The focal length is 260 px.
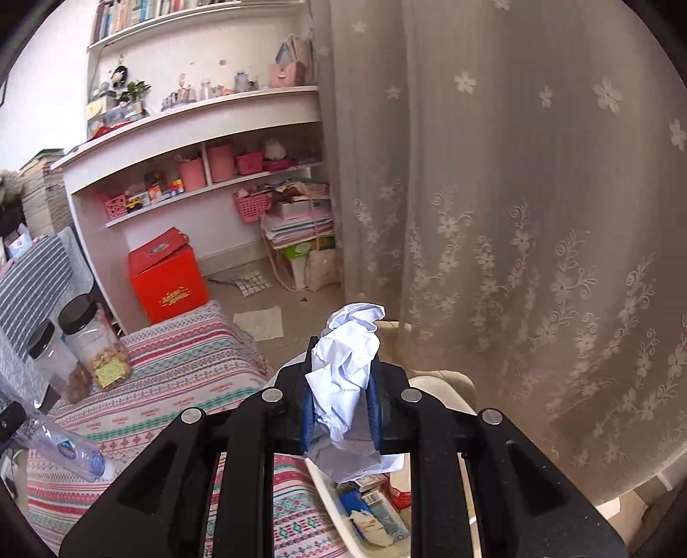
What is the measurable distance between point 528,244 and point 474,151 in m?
0.17

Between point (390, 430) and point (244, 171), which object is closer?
point (390, 430)

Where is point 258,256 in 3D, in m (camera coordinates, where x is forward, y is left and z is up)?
(1.294, 0.435, 0.121)

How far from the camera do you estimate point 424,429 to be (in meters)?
0.06

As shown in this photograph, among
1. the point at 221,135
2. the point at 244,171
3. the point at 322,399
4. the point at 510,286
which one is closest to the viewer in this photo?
the point at 322,399

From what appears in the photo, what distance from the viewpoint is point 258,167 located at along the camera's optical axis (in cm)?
96.5

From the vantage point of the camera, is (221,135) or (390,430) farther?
(221,135)

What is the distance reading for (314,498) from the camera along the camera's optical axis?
0.753 feet

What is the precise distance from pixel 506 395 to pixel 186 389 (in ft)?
1.80

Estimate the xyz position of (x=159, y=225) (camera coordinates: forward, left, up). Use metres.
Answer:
(0.973, 0.842, 0.249)

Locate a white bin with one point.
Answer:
(338,506)

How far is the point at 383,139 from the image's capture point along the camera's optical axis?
0.54 m

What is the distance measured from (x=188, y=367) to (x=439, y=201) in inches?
20.36

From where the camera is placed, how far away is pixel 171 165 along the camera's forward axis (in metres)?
0.85

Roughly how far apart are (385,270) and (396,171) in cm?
27.0

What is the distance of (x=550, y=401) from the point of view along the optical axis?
0.30m

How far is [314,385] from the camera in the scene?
90mm

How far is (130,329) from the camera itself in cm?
75.3
